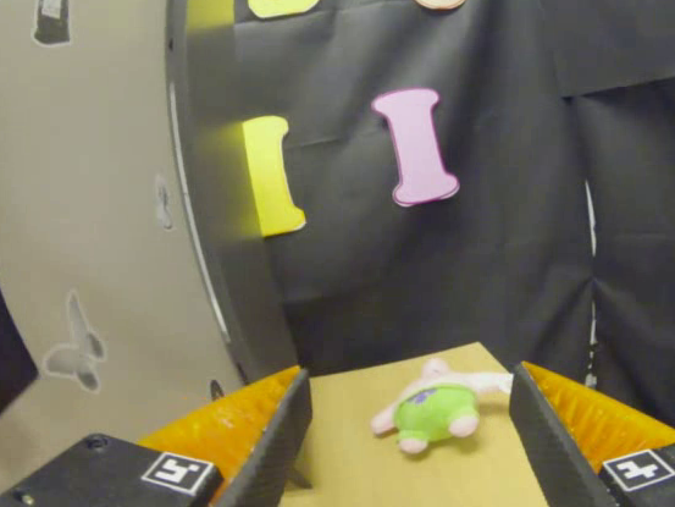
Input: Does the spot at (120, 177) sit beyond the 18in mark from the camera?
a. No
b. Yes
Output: a
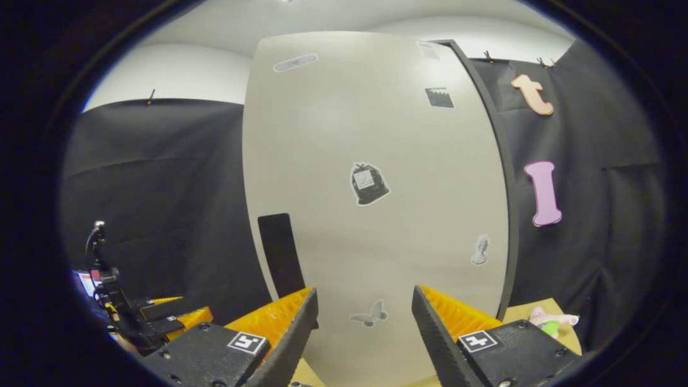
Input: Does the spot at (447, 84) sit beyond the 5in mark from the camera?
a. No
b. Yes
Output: b
